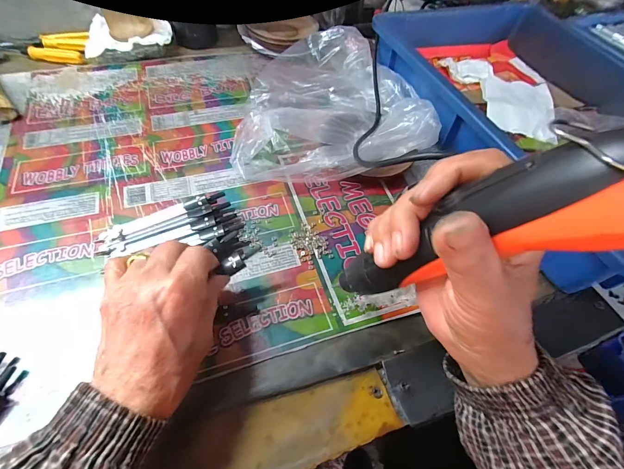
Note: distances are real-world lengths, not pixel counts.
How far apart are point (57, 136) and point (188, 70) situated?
0.196 metres

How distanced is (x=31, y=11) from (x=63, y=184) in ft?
1.021

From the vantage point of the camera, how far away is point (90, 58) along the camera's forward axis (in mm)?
440

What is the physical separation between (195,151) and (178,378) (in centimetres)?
27.5

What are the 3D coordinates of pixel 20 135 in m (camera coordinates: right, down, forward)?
(-0.339, -0.115, 0.372)

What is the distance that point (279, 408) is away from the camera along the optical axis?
24.1 centimetres

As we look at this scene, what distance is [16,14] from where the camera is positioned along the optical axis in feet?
1.469

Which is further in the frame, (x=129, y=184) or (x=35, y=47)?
(x=35, y=47)

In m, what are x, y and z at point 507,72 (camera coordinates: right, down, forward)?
(0.320, -0.265, 0.522)

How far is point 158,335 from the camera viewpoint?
0.594 feet

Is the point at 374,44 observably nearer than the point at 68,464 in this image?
No

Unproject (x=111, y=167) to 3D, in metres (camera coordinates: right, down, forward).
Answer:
(-0.224, -0.075, 0.357)

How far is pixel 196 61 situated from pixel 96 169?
0.779 feet

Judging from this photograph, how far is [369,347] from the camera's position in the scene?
266 mm

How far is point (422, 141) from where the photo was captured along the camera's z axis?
0.356 m

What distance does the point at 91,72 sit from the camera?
449mm

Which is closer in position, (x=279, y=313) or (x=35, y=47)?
(x=279, y=313)

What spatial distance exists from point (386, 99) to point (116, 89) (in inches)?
14.31

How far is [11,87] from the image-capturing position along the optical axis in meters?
0.413

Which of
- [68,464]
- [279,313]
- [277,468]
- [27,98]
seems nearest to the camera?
[68,464]

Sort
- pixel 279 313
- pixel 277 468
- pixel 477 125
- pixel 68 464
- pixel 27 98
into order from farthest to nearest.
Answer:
pixel 27 98, pixel 477 125, pixel 279 313, pixel 277 468, pixel 68 464

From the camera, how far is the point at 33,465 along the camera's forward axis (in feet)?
0.496

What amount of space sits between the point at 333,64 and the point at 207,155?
26.6 cm
